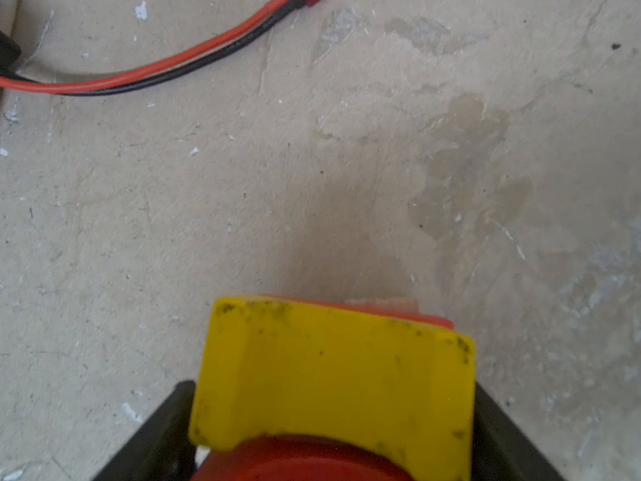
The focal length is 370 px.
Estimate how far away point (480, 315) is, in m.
0.14
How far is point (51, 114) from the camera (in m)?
0.15
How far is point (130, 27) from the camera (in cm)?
16.0
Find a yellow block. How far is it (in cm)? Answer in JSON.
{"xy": [363, 379], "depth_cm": 7.4}
